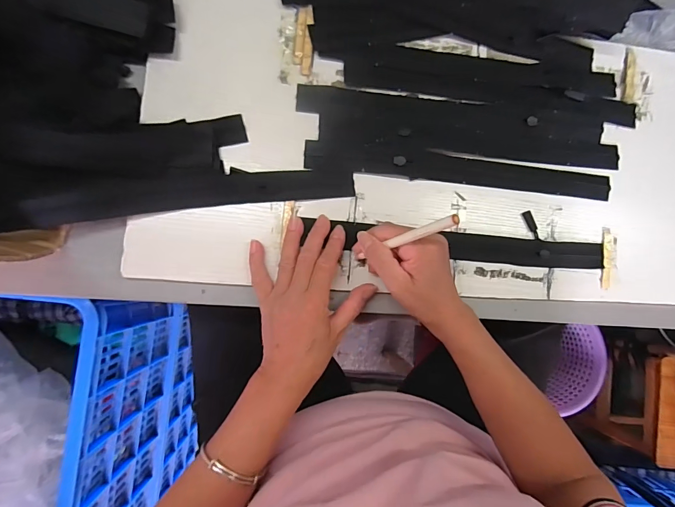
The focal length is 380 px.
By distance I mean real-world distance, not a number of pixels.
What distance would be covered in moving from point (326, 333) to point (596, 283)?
0.31m

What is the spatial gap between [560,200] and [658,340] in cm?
62.1

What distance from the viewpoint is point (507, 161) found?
41.4 cm

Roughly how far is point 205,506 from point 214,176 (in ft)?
0.97

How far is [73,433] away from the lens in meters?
0.51

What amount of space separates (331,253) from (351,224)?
43 millimetres

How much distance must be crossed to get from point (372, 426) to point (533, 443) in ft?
0.50

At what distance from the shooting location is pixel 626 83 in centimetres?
42.3

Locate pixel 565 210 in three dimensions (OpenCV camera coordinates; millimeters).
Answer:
(265, -49, 413)

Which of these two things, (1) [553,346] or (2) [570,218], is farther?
(1) [553,346]

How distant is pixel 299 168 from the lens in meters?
0.40

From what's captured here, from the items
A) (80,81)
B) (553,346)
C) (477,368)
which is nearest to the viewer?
(477,368)

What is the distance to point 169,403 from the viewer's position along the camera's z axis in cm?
80.6

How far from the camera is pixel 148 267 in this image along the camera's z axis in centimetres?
39.3

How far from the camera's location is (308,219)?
1.317 ft

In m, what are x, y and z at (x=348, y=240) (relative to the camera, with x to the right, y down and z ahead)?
(0.013, -0.013, 0.393)

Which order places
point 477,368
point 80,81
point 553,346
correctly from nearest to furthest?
point 477,368, point 80,81, point 553,346

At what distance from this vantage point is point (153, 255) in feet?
1.29

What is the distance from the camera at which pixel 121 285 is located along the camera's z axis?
38.9 centimetres

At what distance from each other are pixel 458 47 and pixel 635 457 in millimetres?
1057

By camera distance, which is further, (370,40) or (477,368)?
(370,40)

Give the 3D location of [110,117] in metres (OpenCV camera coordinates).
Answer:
(-0.208, -0.126, 0.375)

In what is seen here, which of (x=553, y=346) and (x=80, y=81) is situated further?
(x=553, y=346)
